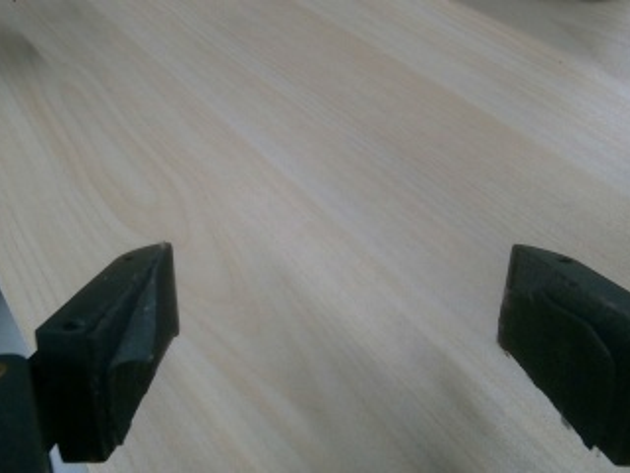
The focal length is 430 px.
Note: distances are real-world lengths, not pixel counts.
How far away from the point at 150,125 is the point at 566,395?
18.4cm

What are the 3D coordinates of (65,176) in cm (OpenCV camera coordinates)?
(-10.9, -2.6, 18.1)

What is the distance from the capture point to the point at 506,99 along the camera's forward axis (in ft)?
0.597

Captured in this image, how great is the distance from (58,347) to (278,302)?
88 millimetres

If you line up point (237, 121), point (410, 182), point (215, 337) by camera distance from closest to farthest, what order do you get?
point (215, 337) < point (410, 182) < point (237, 121)

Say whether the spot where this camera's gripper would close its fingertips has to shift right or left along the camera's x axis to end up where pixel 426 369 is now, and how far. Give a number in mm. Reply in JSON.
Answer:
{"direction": "right", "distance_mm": 29}

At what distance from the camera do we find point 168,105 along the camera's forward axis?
198 mm

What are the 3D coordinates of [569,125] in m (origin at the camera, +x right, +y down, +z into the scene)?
(0.101, -0.044, 0.172)

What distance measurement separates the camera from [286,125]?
185mm

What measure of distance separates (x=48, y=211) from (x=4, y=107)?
8.0cm

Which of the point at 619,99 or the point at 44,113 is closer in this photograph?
the point at 619,99

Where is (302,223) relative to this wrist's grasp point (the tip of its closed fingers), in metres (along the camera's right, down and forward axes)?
(-0.009, -0.011, 0.047)

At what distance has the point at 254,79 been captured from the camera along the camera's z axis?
0.662 feet

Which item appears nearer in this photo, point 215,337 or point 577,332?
point 577,332

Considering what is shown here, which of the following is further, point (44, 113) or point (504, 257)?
point (44, 113)

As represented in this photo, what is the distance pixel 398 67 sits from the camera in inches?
7.76

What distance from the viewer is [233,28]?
0.224 metres

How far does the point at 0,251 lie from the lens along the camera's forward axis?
164 mm

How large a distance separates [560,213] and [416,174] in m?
0.051

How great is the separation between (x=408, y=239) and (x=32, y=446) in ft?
0.412

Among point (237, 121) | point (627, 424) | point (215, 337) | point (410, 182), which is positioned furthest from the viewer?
point (237, 121)

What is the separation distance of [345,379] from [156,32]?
0.206 meters

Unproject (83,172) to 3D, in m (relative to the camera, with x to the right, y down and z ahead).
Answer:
(-0.101, -0.028, 0.181)

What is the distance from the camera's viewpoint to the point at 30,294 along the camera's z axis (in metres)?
0.153

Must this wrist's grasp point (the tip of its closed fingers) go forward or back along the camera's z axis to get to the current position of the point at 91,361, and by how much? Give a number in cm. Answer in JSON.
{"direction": "back", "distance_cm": 5.2}

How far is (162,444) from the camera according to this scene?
4.90 inches

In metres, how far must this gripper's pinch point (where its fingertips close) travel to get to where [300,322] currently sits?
0.036
